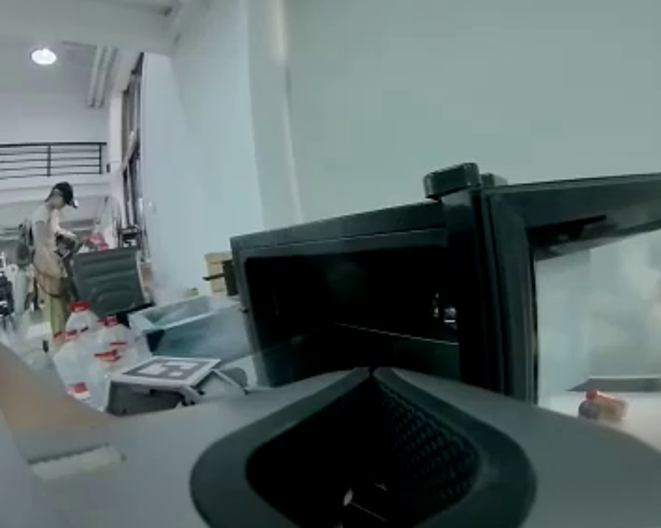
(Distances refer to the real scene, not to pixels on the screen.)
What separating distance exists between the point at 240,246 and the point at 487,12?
2.974ft

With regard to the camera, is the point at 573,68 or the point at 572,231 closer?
the point at 572,231

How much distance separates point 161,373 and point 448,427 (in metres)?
0.20

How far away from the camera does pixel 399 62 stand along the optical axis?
788mm

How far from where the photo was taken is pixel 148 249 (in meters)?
2.69

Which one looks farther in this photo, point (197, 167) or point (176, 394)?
point (197, 167)

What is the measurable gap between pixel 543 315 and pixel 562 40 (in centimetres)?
82.1

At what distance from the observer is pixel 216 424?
2.84 inches

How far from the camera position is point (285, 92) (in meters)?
1.19

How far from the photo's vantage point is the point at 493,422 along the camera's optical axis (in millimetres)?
64

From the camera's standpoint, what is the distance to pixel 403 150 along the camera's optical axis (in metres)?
0.86

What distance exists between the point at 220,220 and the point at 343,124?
82.1cm

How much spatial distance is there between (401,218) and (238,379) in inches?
6.52

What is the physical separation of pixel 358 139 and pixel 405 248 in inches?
35.37

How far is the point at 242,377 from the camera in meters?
0.21

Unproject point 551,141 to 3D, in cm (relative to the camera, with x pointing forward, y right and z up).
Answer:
(54.4, 55.6, 31.0)

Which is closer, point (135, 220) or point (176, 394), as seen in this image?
point (176, 394)

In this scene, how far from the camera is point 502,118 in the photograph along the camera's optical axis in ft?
2.02

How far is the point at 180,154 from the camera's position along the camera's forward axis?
1.76 metres

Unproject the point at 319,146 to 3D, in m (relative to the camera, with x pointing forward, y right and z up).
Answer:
(1.111, -0.056, 0.478)

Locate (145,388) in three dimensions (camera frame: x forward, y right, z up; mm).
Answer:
(172, -124, -83)

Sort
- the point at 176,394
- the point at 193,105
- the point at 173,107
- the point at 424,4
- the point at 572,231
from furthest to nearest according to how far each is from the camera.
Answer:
the point at 173,107, the point at 193,105, the point at 424,4, the point at 176,394, the point at 572,231

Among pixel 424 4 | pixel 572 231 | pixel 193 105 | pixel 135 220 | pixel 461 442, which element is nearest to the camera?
pixel 461 442
